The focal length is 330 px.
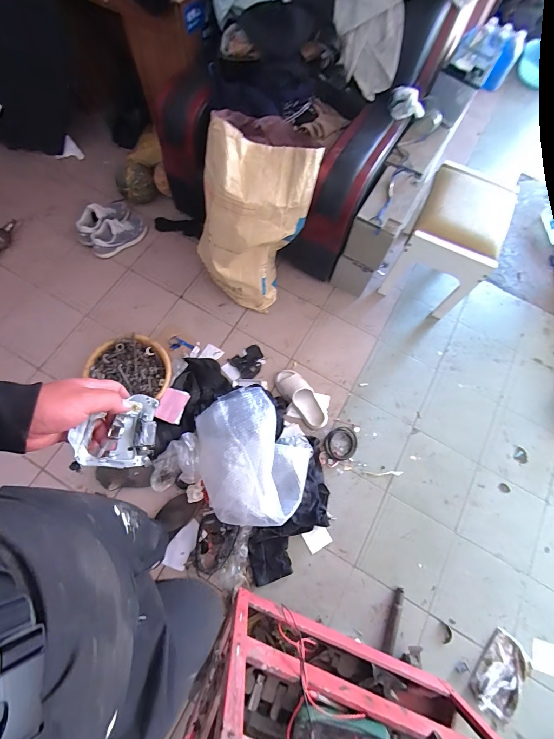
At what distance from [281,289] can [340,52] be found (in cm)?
89.5

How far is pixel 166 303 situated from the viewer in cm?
151.4

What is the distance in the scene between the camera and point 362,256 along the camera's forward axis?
136.7cm

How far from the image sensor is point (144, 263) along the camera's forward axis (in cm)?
156.9

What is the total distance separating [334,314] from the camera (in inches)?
61.52

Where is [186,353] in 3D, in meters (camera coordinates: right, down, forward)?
(-0.398, -0.070, 1.433)

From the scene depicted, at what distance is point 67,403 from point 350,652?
3.724ft

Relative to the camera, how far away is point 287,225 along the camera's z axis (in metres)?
1.215

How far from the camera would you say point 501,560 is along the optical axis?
1257 mm

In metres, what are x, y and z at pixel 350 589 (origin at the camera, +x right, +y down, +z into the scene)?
(0.269, 0.802, 1.190)

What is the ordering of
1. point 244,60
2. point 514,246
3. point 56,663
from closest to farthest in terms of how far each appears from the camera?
1. point 56,663
2. point 244,60
3. point 514,246

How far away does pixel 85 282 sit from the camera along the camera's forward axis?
1585 millimetres

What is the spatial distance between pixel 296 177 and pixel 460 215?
672 mm

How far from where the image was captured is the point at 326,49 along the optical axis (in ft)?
3.890

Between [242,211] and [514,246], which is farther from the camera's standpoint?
[514,246]

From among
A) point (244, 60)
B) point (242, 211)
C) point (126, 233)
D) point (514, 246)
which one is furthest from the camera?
point (514, 246)

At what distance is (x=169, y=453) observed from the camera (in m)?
1.236

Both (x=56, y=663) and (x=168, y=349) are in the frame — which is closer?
(x=56, y=663)

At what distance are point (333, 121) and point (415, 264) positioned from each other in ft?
2.469

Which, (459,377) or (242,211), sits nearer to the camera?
(242,211)

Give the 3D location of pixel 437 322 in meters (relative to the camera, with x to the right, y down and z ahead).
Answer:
(0.770, -0.224, 1.561)

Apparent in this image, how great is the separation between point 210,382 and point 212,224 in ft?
1.976

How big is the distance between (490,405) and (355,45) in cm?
152.3
